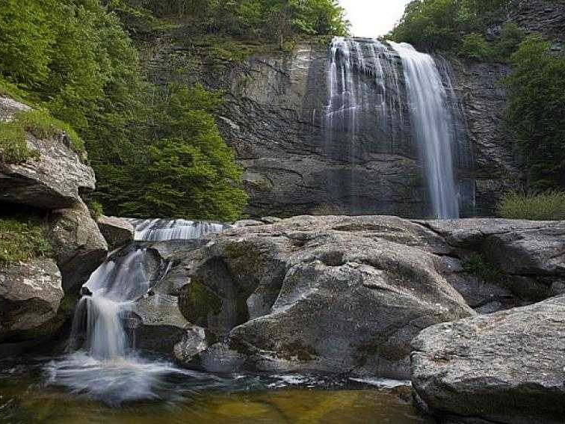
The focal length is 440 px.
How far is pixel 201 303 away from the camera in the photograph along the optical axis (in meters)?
8.15

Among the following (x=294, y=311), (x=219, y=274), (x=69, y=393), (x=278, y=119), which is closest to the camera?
(x=69, y=393)

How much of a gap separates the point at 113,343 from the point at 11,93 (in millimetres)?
4709

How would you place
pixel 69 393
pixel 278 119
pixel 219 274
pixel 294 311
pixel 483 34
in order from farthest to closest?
pixel 483 34
pixel 278 119
pixel 219 274
pixel 294 311
pixel 69 393

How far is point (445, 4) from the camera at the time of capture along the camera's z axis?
90.9ft

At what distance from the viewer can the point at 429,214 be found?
23.2m

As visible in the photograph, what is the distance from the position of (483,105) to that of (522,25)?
7438 millimetres

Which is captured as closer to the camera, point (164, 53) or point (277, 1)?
point (164, 53)

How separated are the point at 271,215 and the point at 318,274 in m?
16.2

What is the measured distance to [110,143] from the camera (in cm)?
1492

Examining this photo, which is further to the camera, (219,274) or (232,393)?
(219,274)

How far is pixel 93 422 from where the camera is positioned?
15.0 ft

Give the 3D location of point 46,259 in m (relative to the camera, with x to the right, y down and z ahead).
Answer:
(-3.47, 0.69, 6.46)

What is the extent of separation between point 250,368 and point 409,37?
26623mm

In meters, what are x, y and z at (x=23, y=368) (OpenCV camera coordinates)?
(-3.89, 2.35, 6.60)

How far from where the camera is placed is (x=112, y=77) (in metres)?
15.9

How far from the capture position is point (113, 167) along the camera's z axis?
1511cm

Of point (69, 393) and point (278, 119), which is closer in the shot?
point (69, 393)

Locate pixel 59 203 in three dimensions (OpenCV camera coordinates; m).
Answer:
(-3.44, -0.13, 6.76)

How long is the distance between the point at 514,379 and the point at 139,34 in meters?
26.0

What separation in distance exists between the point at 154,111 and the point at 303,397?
1382 centimetres

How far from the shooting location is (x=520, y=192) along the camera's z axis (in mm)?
22524

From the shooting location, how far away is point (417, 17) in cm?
2735
